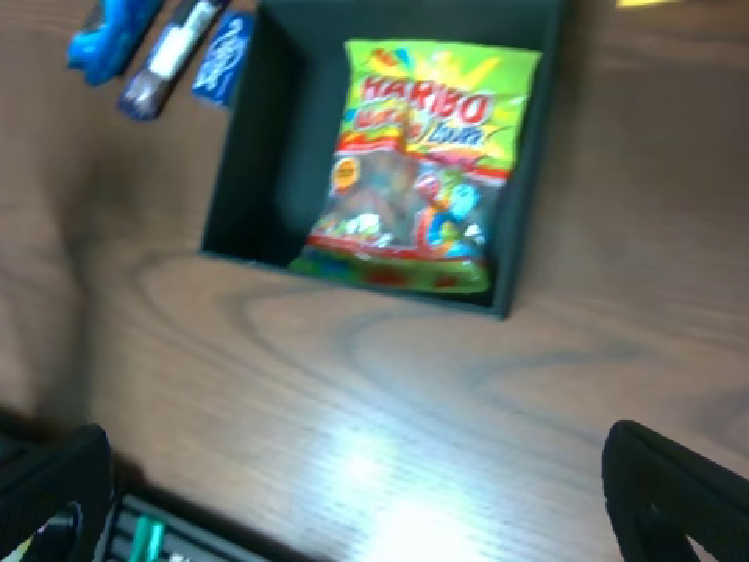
* **the Haribo bag located at 425,156 in-plane TCP correction:** Right 5 cm and up 0 cm
* **the Haribo bag located at 425,156 depth estimate:** 35 cm
* **L/R offset from the jaws to the box located at 272,184:** Left 6 cm
* **gripper advance needed to reach the box located at 272,184:** 33 cm
